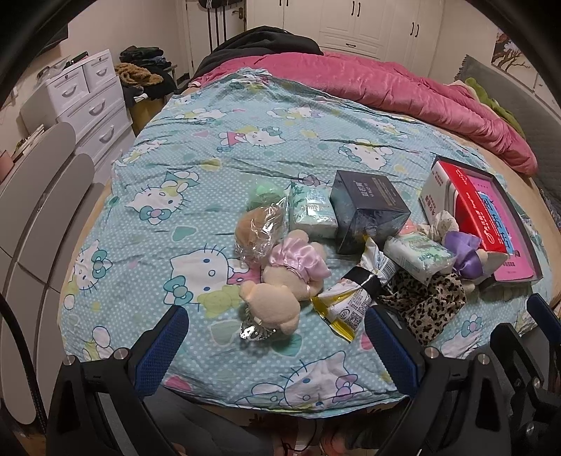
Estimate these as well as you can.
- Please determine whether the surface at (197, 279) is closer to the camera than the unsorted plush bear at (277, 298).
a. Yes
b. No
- b. No
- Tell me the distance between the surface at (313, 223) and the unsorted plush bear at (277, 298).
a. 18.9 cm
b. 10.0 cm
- b. 10.0 cm
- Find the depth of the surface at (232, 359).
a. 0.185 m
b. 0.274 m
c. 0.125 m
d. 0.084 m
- a. 0.185 m
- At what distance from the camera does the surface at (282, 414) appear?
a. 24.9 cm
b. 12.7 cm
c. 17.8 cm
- c. 17.8 cm
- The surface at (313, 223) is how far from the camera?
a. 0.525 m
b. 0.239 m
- b. 0.239 m
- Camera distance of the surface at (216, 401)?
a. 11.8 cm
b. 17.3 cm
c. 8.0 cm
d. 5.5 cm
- b. 17.3 cm
